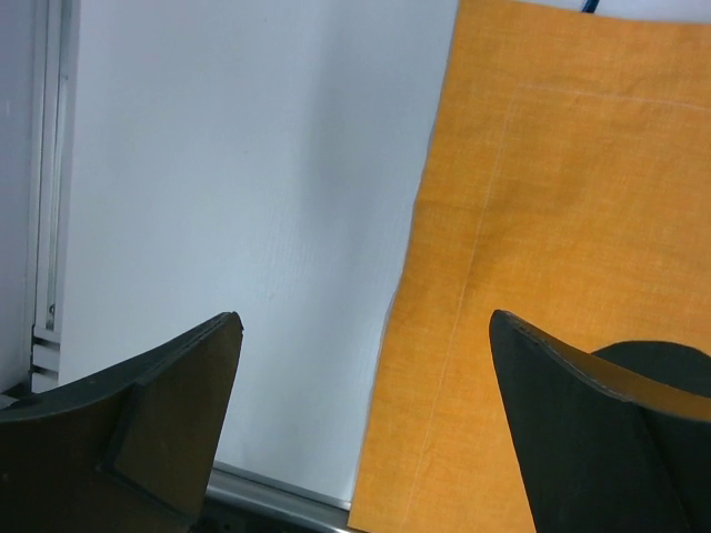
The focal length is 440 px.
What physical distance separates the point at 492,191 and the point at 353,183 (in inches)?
3.67

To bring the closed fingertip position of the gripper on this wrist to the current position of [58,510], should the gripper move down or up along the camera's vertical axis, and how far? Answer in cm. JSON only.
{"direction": "down", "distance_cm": 1.8}

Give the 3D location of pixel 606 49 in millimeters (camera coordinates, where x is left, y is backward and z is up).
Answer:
(-147, -257, 131)

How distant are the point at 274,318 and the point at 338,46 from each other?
0.197 m

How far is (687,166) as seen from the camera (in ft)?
0.863

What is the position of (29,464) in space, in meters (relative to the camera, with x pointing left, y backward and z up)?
(0.044, -0.057, -0.026)

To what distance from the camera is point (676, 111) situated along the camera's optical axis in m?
0.257

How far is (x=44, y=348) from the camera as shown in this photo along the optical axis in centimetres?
39.0

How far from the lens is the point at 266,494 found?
37.0 cm

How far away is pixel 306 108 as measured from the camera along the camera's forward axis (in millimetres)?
294

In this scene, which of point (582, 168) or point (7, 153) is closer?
point (582, 168)

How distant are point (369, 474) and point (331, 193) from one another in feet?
0.738

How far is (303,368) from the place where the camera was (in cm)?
33.9

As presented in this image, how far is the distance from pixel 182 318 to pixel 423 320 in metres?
0.191

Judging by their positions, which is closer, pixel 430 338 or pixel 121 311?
pixel 430 338

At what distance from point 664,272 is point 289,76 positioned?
280mm

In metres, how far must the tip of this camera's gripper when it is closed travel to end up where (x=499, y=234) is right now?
0.172

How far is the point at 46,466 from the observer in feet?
0.197

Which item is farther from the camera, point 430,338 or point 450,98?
point 430,338

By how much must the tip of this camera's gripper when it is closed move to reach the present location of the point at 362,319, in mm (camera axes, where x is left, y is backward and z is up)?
(0, -173, -19)

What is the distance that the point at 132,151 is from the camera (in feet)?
1.052

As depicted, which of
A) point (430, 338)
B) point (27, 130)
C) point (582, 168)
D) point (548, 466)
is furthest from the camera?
point (27, 130)

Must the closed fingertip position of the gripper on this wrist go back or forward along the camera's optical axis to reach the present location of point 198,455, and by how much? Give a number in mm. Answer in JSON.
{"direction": "back", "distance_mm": 37}

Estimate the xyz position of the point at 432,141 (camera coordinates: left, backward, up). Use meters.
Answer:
(-0.047, -0.285, 0.083)

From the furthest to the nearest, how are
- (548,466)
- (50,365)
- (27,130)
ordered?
(50,365) → (27,130) → (548,466)

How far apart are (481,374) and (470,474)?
0.284 ft

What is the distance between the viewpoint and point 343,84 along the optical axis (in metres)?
0.287
